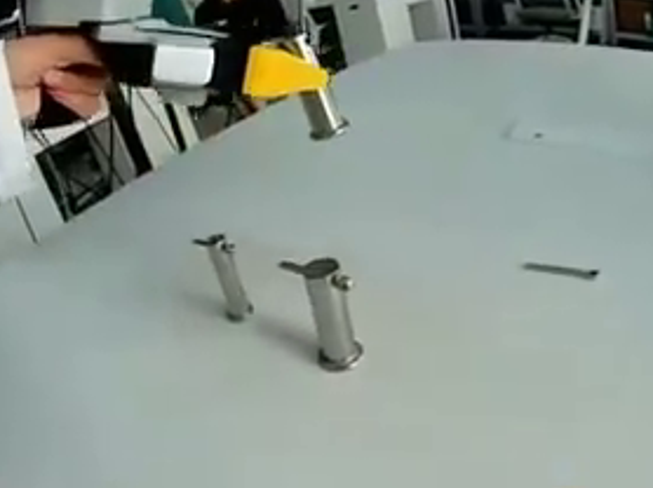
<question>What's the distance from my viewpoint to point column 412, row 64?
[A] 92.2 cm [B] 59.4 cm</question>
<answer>[A]</answer>
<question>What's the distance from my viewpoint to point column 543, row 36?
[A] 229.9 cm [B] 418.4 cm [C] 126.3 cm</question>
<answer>[B]</answer>
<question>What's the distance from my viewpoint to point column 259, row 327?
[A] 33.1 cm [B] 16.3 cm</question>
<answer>[A]</answer>
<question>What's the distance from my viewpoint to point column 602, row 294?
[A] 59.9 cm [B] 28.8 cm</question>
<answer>[B]</answer>
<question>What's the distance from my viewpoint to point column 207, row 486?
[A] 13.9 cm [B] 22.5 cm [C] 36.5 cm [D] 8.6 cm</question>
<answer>[B]</answer>
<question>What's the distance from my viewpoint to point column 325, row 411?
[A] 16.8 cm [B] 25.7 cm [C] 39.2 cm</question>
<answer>[B]</answer>
